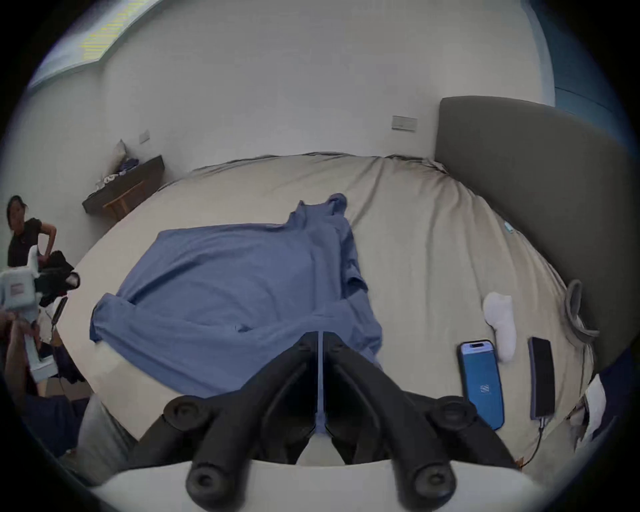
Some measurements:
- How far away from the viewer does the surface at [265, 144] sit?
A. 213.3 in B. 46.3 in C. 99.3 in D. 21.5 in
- B
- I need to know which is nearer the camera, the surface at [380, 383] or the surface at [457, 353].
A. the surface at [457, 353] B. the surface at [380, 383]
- B
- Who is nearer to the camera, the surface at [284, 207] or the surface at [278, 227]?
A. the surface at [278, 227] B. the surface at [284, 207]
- A
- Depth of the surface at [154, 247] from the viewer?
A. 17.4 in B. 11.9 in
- A
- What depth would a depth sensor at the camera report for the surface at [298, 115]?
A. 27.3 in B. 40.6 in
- B
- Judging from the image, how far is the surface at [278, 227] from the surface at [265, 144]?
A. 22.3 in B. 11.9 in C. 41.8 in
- C
